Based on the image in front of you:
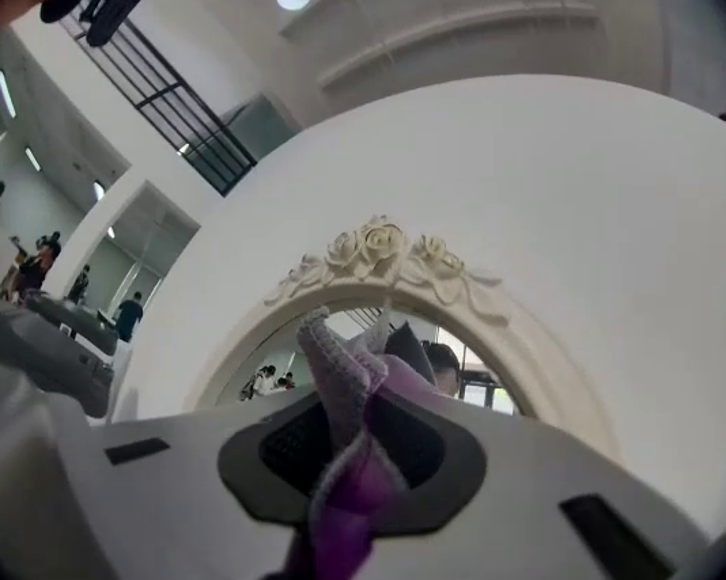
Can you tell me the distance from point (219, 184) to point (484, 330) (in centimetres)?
289.9

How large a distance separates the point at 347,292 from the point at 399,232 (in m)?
0.10

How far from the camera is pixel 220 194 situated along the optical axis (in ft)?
6.24

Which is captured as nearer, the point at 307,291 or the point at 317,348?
the point at 317,348

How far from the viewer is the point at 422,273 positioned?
0.19 metres

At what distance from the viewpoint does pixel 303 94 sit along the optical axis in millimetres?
2315

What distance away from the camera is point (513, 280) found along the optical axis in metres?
0.15

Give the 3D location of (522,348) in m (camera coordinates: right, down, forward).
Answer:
(0.114, 0.042, 0.124)

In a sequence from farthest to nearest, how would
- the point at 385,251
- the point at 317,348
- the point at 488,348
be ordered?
the point at 385,251 → the point at 488,348 → the point at 317,348

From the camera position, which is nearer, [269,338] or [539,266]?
[539,266]

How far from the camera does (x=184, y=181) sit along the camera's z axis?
150.9 cm

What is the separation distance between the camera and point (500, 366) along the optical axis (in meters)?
0.13

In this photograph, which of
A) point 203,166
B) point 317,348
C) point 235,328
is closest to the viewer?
point 317,348

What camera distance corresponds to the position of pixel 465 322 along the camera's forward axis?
0.515 ft

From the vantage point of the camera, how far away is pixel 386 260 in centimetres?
21.3

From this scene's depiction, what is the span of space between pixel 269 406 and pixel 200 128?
3.17m

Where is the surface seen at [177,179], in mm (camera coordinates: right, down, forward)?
(-1850, -1092, 1454)

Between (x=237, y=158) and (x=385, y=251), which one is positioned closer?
(x=385, y=251)

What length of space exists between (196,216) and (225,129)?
1.27m

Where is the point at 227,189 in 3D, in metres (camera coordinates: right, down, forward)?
(-1.584, -1.177, 1.983)

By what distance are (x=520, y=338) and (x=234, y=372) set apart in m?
0.38

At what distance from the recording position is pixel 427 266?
18.7 centimetres

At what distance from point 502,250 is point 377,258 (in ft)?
0.41
